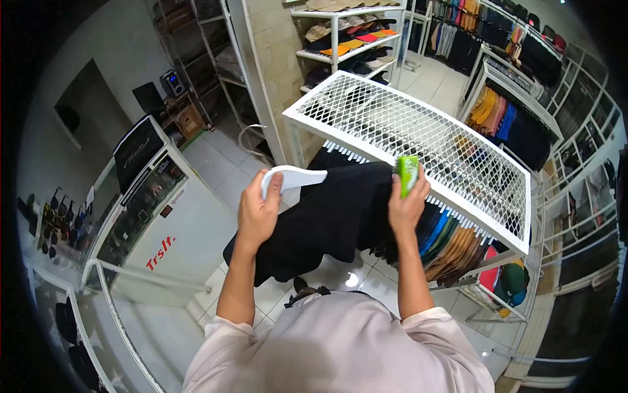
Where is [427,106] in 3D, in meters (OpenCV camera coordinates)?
(0.412, -0.357, 0.680)

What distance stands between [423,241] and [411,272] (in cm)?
37.3

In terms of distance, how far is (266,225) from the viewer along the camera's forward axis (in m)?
0.306

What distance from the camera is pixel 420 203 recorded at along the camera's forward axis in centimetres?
41.0

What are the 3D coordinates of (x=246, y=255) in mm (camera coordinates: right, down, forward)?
(-132, 100, 309)

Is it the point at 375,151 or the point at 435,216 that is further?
the point at 435,216

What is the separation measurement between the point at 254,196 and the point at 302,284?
1205 millimetres

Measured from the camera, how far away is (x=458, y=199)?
1.557 feet

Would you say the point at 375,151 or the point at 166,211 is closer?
the point at 375,151

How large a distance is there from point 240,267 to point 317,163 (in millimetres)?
592

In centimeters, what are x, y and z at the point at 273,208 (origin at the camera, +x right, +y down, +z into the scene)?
(-8.1, 2.0, 30.6)

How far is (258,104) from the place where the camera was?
105.6 cm

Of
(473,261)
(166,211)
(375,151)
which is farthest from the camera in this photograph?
(166,211)

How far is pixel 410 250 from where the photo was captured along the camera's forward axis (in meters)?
0.391

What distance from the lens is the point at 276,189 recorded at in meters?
0.312

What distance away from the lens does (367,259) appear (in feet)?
4.856

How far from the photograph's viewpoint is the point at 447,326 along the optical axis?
0.285 m

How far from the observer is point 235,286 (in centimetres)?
30.9

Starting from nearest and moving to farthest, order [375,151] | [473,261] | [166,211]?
[375,151]
[473,261]
[166,211]

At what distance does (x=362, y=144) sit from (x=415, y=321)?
491mm

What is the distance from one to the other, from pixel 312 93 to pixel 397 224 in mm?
586

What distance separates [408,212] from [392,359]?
29.6cm
